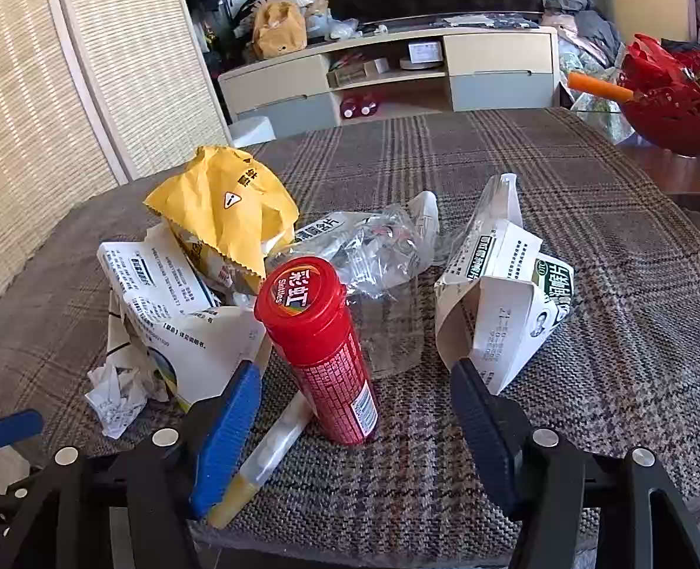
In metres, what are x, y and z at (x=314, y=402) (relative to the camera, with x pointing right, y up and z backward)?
(-0.014, -0.046, -0.136)

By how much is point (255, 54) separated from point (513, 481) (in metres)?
1.75

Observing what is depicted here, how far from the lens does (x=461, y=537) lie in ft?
0.39

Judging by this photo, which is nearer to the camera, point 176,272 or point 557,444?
point 557,444

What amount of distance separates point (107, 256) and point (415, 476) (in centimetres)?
21.0

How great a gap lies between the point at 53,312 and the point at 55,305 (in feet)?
0.05

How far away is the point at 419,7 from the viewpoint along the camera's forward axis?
133.3cm

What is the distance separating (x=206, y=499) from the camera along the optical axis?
6.6 cm

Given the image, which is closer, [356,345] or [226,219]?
[356,345]

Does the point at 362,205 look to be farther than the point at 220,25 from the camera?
No

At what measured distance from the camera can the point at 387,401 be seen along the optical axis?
0.579 ft

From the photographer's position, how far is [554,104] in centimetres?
122.9

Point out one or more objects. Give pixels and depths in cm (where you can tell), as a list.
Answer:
- pen (265, 461): 15.4 cm
- yellow bag (224, 208): 18.1 cm
- red basket (677, 96)
- red tube (321, 349): 11.4 cm

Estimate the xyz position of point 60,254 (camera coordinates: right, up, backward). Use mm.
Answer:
(-476, 47, -454)

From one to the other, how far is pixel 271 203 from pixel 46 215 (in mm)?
812

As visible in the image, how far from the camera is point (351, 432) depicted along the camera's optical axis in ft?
0.50

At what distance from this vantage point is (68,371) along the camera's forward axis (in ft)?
0.79

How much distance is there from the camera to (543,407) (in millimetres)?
150
